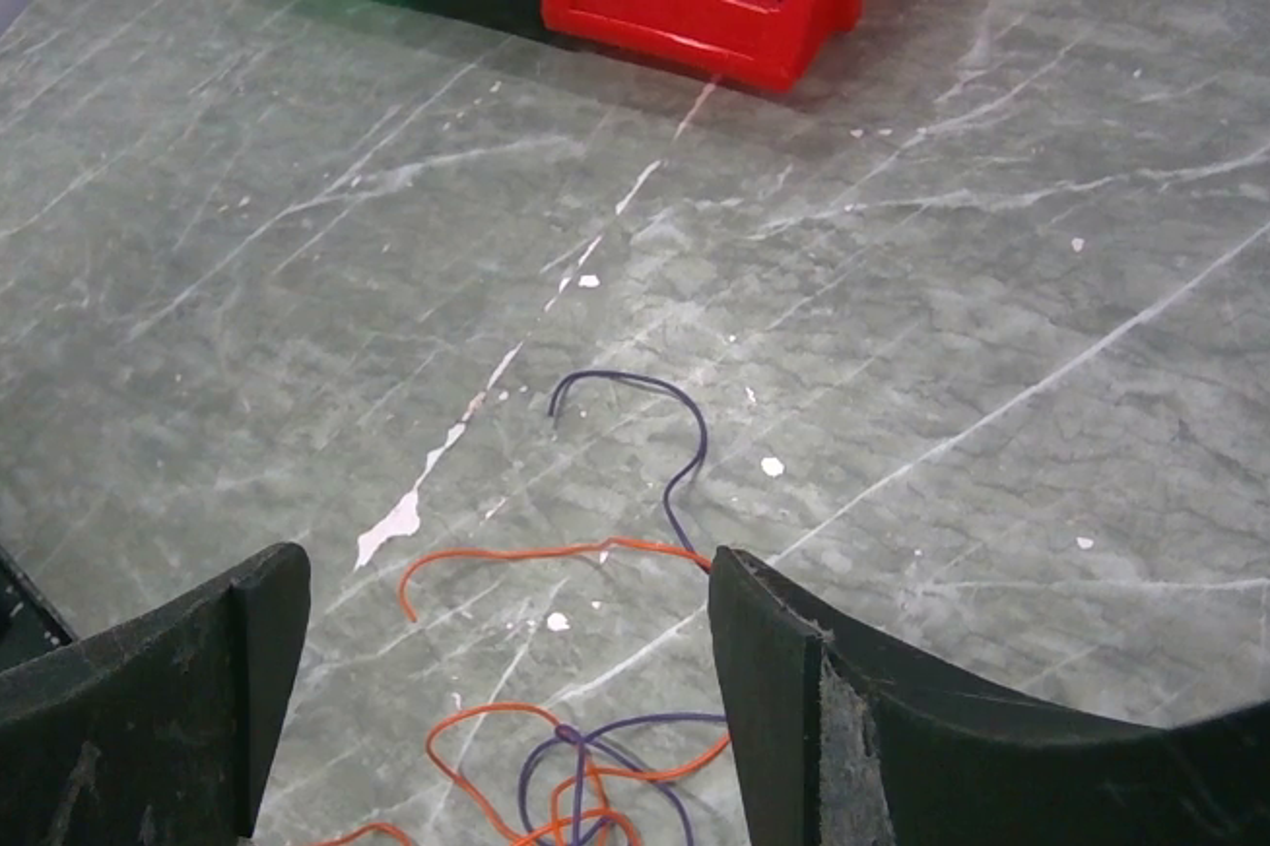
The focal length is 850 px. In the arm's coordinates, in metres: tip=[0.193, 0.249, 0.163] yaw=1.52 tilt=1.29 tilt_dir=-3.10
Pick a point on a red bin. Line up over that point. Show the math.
Red bin: pixel (750, 39)
Going straight down, the gripper lands at: (670, 687)
Offset right in the image: about 0.053 m
Offset up in the image: about 0.235 m
Image right, in the arm's axes = (cos(yaw), sin(yaw)) = (cos(1.52), sin(1.52)) = (0.051, 0.999)
Image up, in the arm's axes = (-sin(yaw), cos(yaw)) = (-0.999, 0.051)
Move = offset right * image right + offset up * image up = 0.053 * (0.051, 0.999) + 0.235 * (-0.999, 0.051) = (-0.232, 0.065) m
Goal = tip + move = (0.193, 0.249) + (-0.232, 0.065) = (-0.039, 0.314) m
Distance to move = sqrt((-0.232)^2 + 0.065^2) = 0.241 m
Lined up to begin with (within 0.02 m)? 0.241 >= 0.02, so no
